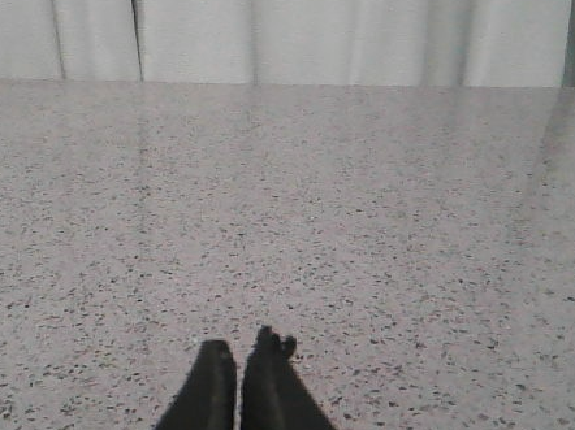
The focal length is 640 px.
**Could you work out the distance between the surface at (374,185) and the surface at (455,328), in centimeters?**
about 14 cm

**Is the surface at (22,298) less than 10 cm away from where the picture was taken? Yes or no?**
no

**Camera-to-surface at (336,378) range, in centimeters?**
about 24 cm

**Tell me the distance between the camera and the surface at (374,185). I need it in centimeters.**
about 40 cm

